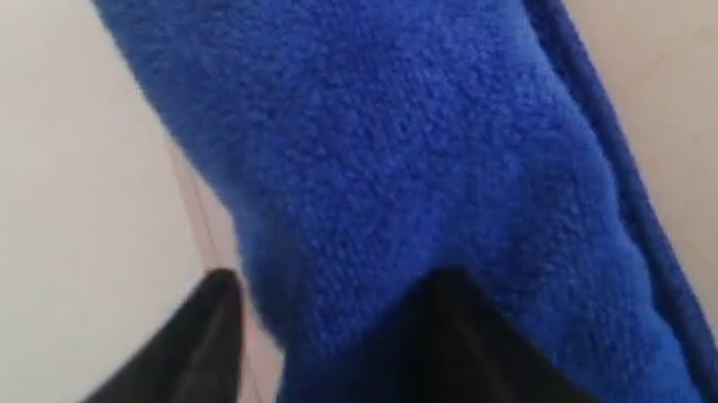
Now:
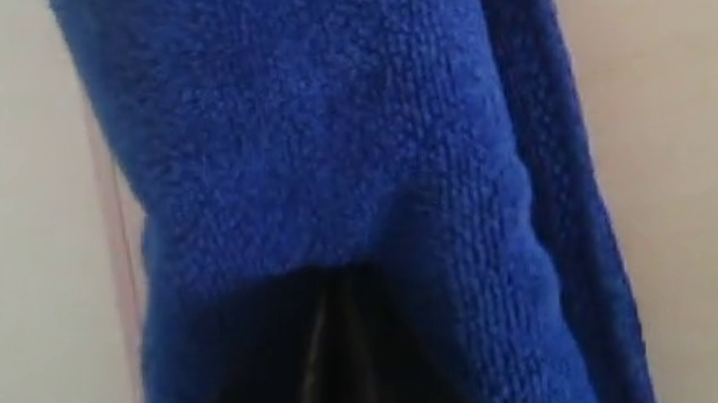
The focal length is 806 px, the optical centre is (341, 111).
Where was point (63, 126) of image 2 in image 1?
[164, 209]
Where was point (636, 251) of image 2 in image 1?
[695, 245]
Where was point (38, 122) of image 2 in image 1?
[144, 208]
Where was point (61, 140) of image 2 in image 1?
[164, 221]
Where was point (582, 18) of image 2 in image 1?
[599, 35]
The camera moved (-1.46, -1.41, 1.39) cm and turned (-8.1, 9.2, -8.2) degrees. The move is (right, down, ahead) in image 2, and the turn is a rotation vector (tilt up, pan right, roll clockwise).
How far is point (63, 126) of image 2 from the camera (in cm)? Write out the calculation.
Same point in image 1: (164, 209)
Lens distortion: small
With the camera's turn undone = (164, 209) rotated by (8.1, -9.2, 8.2) degrees = (19, 60)
Disparity in y = 60 - 126 = -66 px
Pixels from centre = 60 - 111 = -51 px
Depth = (focal length · move down - pixels from centre · move ahead) / disparity = (806 · (-1.41) - (-51) · 1.39) / (-66) = (-1136.46 - (-70.89)) / (-66) = -1065.57 / (-66) = 16.1 cm
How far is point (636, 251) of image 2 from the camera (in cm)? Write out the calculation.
Same point in image 1: (695, 245)
Lens distortion: small
With the camera's turn undone = (695, 245) rotated by (8.1, -9.2, 8.2) degrees = (533, 163)
Disparity in x = 533 - 636 = -103 px
Pixels from centre = 533 - 341 = 192 px
Depth = (focal length · move right - pixels from centre · move ahead) / disparity = (806 · (-1.46) - 192 · 1.39) / (-103) = (-1176.76 - 266.88) / (-103) = -1443.64 / (-103) = 14.0 cm
